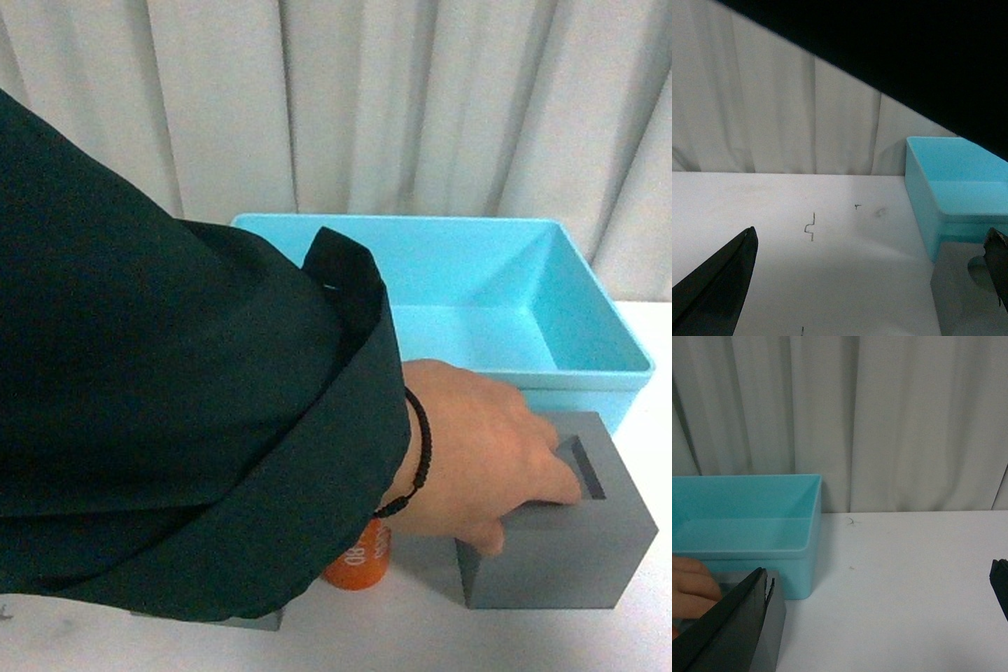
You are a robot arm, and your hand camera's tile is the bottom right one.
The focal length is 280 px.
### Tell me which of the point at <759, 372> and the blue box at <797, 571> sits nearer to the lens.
Going with the blue box at <797, 571>.

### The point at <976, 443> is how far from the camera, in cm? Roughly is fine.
I'd say 53 cm.

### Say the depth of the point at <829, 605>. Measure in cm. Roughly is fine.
41 cm, roughly.

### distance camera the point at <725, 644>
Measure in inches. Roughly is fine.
The depth is 3 in.

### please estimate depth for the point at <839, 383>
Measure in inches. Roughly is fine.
19 in from the camera.

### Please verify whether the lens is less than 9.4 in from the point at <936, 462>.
nope

